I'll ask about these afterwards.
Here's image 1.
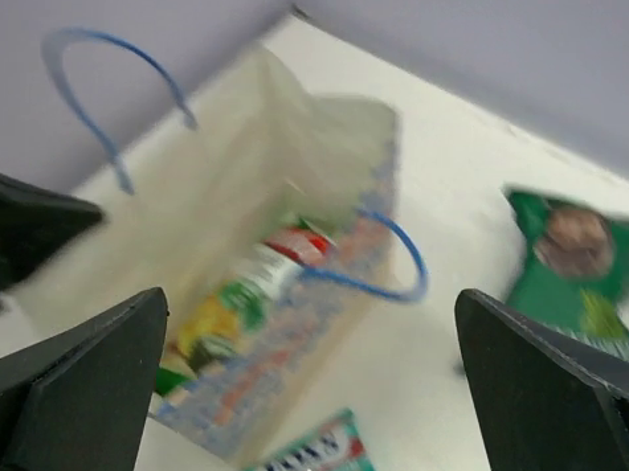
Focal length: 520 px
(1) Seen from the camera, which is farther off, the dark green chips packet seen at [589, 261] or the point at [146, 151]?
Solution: point at [146, 151]
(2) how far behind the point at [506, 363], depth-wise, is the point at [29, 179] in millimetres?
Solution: 592
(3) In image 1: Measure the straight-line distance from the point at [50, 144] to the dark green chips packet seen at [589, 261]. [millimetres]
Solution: 677
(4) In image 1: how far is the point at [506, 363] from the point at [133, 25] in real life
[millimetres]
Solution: 735
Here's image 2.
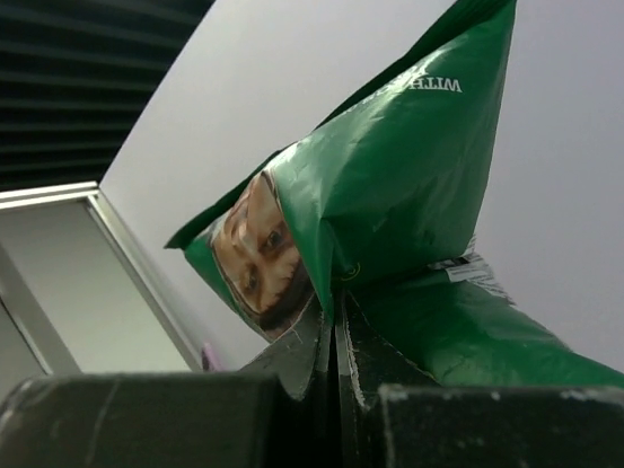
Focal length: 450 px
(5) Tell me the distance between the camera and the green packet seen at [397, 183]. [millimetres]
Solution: 123
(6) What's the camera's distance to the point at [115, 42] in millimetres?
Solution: 1852
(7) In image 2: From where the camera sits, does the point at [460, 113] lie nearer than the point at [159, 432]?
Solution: no
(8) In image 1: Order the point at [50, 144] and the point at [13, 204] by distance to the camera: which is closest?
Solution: point at [13, 204]
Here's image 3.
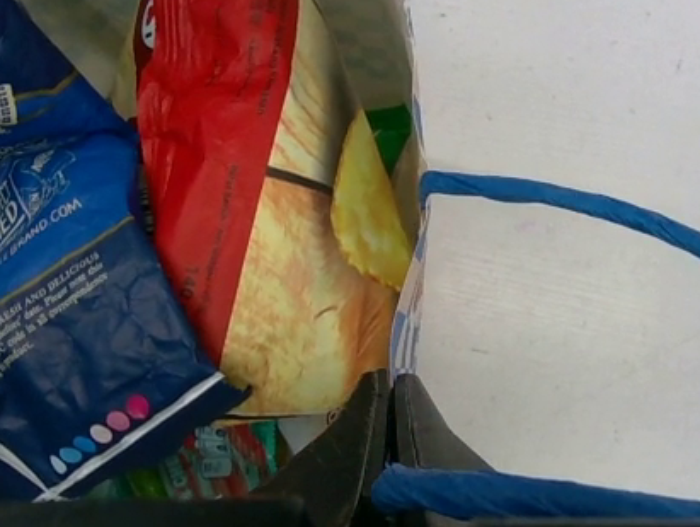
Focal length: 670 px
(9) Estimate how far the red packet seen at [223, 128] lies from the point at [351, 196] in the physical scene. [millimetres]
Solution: 36
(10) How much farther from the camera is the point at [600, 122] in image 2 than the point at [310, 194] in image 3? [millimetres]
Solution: 234
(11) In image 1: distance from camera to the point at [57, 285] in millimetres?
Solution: 382
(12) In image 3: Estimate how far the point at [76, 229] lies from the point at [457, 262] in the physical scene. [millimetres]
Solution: 277
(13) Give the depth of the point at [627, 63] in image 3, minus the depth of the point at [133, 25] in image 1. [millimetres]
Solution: -286
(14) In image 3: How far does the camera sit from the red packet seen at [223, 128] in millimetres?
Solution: 174
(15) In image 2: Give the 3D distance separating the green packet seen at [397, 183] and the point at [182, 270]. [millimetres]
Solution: 750
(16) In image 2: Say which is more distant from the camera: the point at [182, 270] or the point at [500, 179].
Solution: point at [182, 270]
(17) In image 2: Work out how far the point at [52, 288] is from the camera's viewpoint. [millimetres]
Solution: 2842
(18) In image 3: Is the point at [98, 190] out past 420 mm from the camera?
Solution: no
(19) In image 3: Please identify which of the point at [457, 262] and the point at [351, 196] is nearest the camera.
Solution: point at [351, 196]
